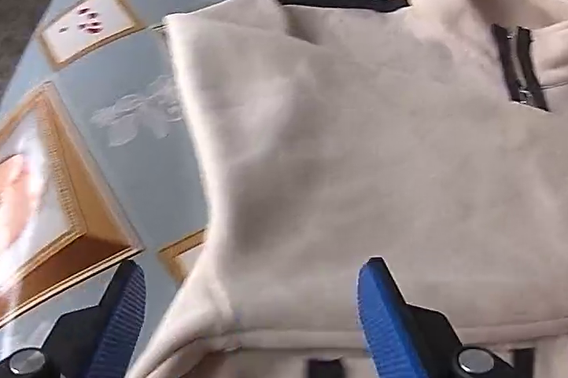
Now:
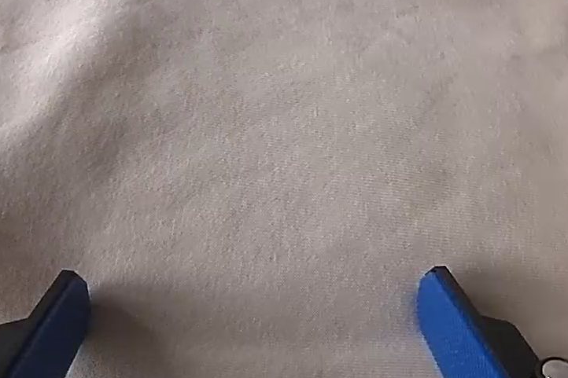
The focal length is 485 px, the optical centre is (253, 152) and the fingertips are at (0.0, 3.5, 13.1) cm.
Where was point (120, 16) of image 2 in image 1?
[295, 98]
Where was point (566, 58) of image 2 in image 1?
[528, 150]
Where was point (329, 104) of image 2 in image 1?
[415, 163]
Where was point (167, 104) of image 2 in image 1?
[334, 154]
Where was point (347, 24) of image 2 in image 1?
[417, 121]
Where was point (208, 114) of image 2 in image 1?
[357, 162]
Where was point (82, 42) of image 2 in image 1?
[277, 111]
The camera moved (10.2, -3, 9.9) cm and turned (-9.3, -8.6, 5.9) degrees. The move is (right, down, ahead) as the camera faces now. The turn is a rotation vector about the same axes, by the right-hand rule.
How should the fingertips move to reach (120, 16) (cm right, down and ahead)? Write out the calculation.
Match in image 1: (295, 98)
Lens distortion: small
With the camera's turn undone = (295, 98) rotated by (9.3, 8.6, -5.9) degrees = (362, 5)
Disparity in x = 362 − 120 = 242 px
Pixels from centre = 362 − 253 = 109 px
Depth = (focal length × move right − pixels from centre × move ahead) ÷ disparity = (485 × 10.2 − 109 × 9.9) ÷ 242 = (4947 − 1079.1) ÷ 242 = 3867.9 ÷ 242 = 16.0 cm
Right of the camera ≈ -4.6 cm
Down from the camera ≈ -4.7 cm
From the fingertips = (right, down, depth) − fingertips = (-4.6, -4.7, 16.0) − (0.0, 3.5, 13.1) = (-4.6, -8.2, 2.9) cm
Between the fingers? no
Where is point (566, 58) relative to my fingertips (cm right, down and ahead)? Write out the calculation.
Match in image 1: (528, 150)
Lens distortion: too large to triangulate
Depth ≈ 15.1 cm
Right of the camera ≈ 11.6 cm
Down from the camera ≈ -3.5 cm
From the fingertips = (right, down, depth) − fingertips = (11.6, -3.5, 15.1) − (0.0, 3.5, 13.1) = (11.6, -7.0, 2.0) cm
Between the fingers? no
